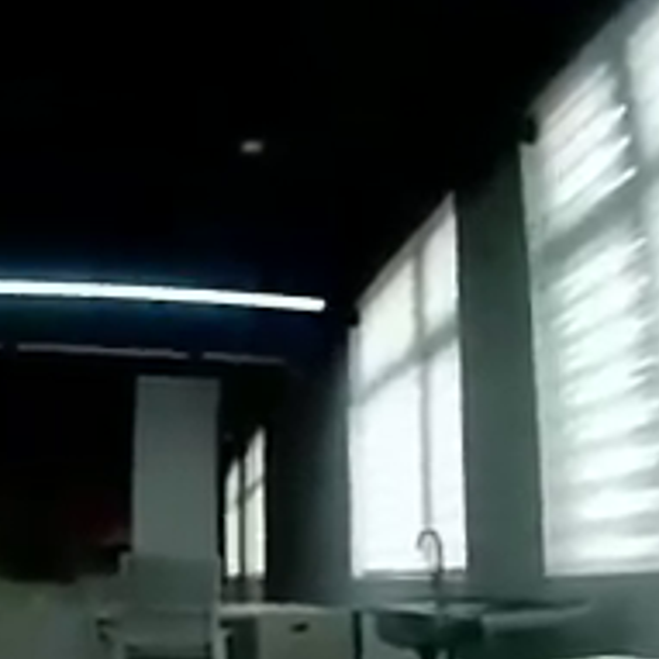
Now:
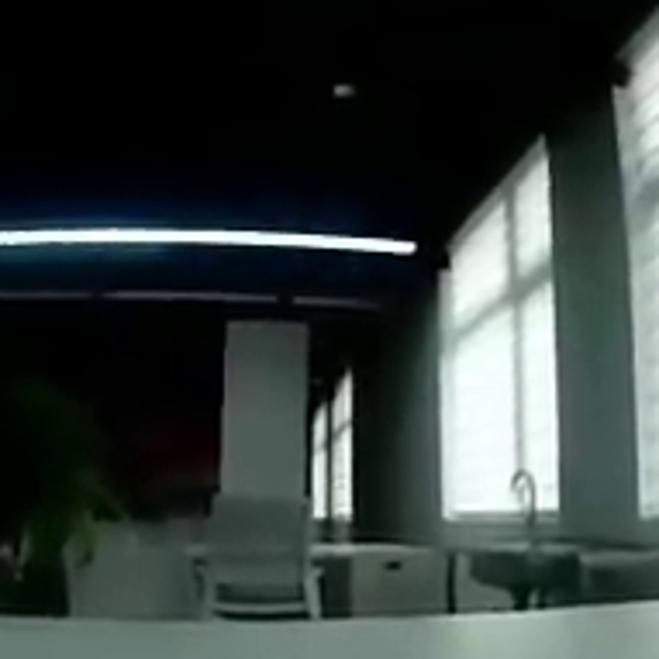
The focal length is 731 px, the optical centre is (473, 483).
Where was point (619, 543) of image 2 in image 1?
[524, 602]
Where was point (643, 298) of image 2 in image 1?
[546, 356]
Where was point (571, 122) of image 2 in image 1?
[479, 179]
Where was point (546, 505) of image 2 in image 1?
[453, 564]
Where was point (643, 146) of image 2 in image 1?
[549, 203]
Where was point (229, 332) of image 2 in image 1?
[140, 388]
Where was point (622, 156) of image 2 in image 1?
[528, 214]
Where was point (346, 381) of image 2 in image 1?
[258, 438]
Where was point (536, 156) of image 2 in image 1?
[444, 214]
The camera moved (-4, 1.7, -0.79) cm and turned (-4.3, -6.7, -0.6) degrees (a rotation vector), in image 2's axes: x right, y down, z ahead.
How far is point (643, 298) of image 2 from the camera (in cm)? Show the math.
Match in image 1: (546, 356)
Lens distortion: too large to triangulate
Depth ≈ 243.3 cm
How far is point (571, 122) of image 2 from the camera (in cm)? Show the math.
Match in image 1: (479, 179)
Lens distortion: too large to triangulate
Depth ≈ 289.1 cm
